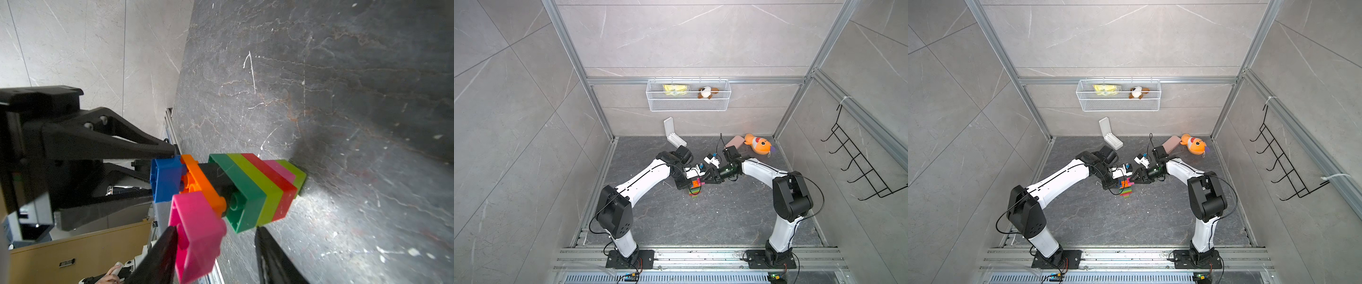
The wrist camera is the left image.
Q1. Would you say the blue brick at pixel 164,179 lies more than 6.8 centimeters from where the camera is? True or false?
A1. true

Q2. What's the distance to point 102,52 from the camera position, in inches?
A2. The depth is 20.1 inches.

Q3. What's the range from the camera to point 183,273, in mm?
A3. I'd estimate 81 millimeters.

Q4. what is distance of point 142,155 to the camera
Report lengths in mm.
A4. Roughly 125 millimeters from the viewpoint.

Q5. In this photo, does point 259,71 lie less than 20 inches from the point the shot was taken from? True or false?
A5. true

